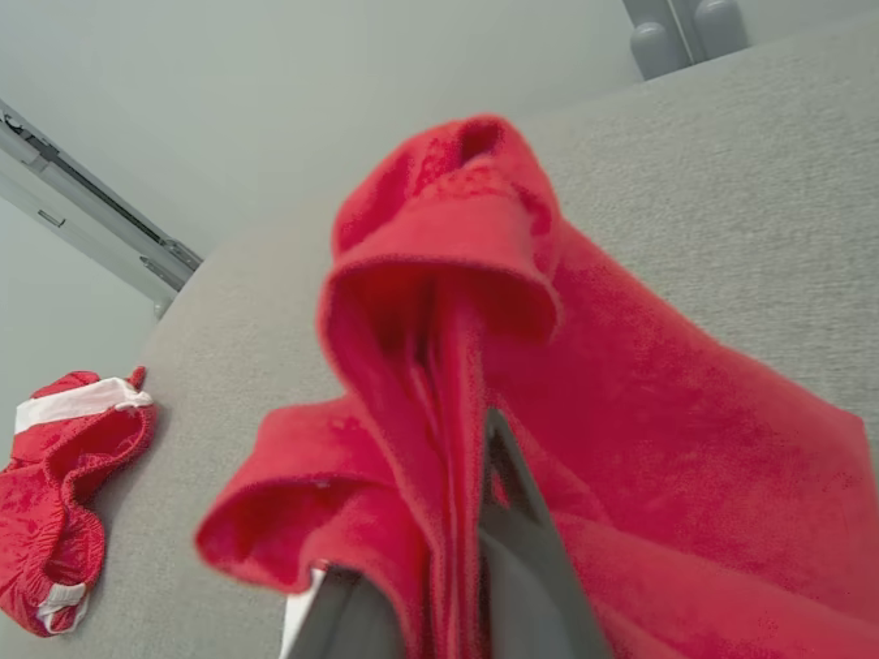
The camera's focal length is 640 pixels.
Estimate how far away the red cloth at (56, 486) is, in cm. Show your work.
Actual span: about 15.6 cm
Edge pixels: (7, 614), (85, 415)
Span in the image = sqrt((85 - 7)^2 + (614 - 415)^2) = 214 px
Distance = focal length * actual span / span in the image = 640 * 15.6 / 214 = 46.7 cm
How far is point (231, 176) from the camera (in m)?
1.104
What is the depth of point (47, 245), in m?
0.972
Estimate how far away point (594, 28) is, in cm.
69.1
